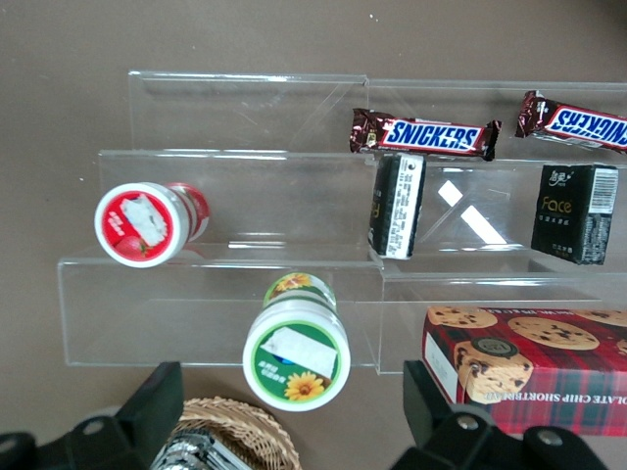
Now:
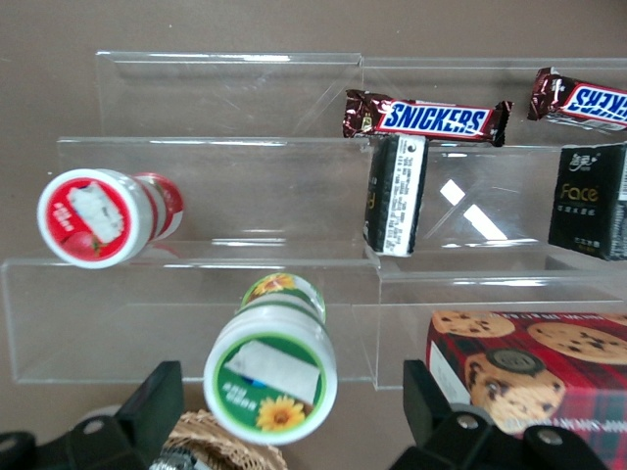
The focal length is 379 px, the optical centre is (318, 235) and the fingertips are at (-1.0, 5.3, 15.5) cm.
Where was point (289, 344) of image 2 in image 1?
[313, 329]
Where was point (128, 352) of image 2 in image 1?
[164, 339]
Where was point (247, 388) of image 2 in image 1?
[278, 365]
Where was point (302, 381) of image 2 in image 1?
[322, 360]
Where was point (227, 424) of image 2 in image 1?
[261, 395]
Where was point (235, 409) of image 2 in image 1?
[268, 382]
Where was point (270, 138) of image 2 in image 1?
[287, 153]
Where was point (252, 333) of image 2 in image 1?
[283, 321]
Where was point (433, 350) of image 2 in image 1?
[428, 339]
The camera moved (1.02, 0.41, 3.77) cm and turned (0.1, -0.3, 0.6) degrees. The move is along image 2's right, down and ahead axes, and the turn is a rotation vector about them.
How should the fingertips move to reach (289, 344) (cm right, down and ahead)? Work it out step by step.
In image 1: (313, 329)
Lens distortion: small
Without the rotation = (313, 329) rotated by (-0.1, 0.3, -0.6) degrees = (316, 330)
Shift in x = 316 - 289 = 27 px
Pixels from centre = 316 - 318 = -2 px
Depth = (focal length · move right - pixels from centre · move ahead) / shift = (379 · 1.02 - (-2) · 3.77) / 27 = (386.58 - (-7.54)) / 27 = 394.12 / 27 = 14.6 cm
Right of the camera = (x - centre x) · depth / focal length = (289 - 318) · 14.6 / 379 = -1.1 cm
Down from the camera = (y - centre y) · depth / focal length = (344 - 235) · 14.6 / 379 = 4.2 cm
Offset = (right, down, depth) - fingertips = (-1.1, 4.2, 14.6) - (-1.0, 5.3, 15.5) = (-0.1, -1.1, -0.9) cm
Between the fingers? maybe
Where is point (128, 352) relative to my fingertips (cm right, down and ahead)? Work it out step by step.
In image 1: (164, 339)
Lens distortion: small
Without the rotation = (164, 339) rotated by (-0.1, 0.3, -0.6) degrees = (167, 341)
Shift in x = 167 - 128 = 39 px
Pixels from centre = 167 - 318 = -151 px
Depth = (focal length · move right - pixels from centre · move ahead) / shift = (379 · 1.02 - (-151) · 3.77) / 39 = (386.58 - (-569.27)) / 39 = 955.85 / 39 = 24.5 cm
Right of the camera = (x - centre x) · depth / focal length = (128 - 318) · 24.5 / 379 = -12.3 cm
Down from the camera = (y - centre y) · depth / focal length = (352 - 235) · 24.5 / 379 = 7.6 cm
Offset = (right, down, depth) - fingertips = (-12.3, 7.6, 24.5) - (-1.0, 5.3, 15.5) = (-11.3, 2.3, 9.0) cm
Between the fingers? no
